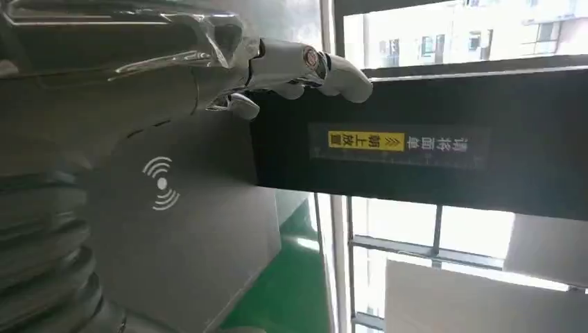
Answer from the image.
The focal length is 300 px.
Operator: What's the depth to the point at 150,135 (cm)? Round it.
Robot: It's roughly 30 cm from the lens.
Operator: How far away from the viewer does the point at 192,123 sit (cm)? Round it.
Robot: I'd say 35 cm.
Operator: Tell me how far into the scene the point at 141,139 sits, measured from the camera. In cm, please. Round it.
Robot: Around 29 cm.
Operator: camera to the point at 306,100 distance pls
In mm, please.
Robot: Depth: 387 mm.
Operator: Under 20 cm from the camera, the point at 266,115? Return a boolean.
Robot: false
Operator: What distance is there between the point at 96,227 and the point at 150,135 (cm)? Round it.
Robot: Roughly 10 cm.
